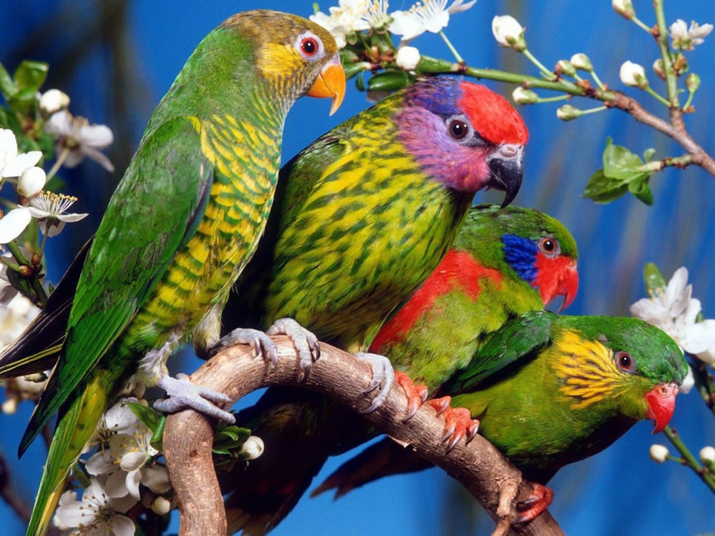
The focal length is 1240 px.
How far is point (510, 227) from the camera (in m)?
0.452
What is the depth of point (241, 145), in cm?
36.5
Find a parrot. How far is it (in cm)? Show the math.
Location: (548, 396)
Edges: (314, 494), (680, 351)
Apparent size = √((680 − 314)² + (494 − 351)²) = 393 px
Actual size ≈ 13.5 cm
Distance from the camera = focal length × actual size ÷ apparent size = 1240 × 13.5 ÷ 393 = 42.6 cm
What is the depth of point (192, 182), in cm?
35.5
